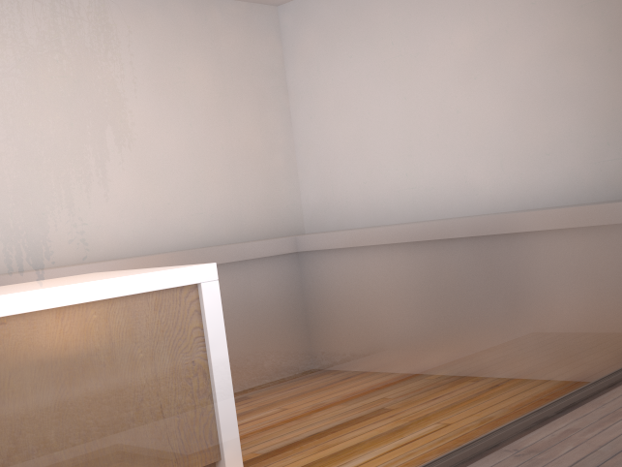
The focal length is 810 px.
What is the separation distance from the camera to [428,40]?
2655mm

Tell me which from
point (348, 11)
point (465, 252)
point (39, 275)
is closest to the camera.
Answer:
point (39, 275)

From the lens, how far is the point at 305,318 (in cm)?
226

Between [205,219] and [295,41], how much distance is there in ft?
1.87

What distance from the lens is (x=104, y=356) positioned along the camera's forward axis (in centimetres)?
190

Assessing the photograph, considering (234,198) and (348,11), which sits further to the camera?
(348,11)

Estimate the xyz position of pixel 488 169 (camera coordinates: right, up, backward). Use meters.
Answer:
(0.62, 0.23, -2.82)

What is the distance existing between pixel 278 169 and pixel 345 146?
256 millimetres

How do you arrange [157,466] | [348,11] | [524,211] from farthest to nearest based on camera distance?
[524,211]
[348,11]
[157,466]

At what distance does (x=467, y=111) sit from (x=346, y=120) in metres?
0.56

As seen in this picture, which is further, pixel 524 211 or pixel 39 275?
pixel 524 211

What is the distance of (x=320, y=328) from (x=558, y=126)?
1433mm

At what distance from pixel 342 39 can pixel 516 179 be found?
903 millimetres

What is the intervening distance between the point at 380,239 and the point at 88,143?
891 millimetres

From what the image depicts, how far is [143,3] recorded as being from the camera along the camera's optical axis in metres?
2.03

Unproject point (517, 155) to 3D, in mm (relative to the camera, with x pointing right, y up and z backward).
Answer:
(748, 291, -2937)

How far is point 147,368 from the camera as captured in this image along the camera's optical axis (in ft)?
6.44

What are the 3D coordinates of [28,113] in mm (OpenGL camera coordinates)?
(-559, 239, -1843)

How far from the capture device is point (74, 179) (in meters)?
1.89

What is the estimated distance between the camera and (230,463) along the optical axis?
6.82 ft

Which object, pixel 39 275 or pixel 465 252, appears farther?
pixel 465 252

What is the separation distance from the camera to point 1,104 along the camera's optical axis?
5.95 ft

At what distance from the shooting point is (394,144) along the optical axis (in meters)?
2.52
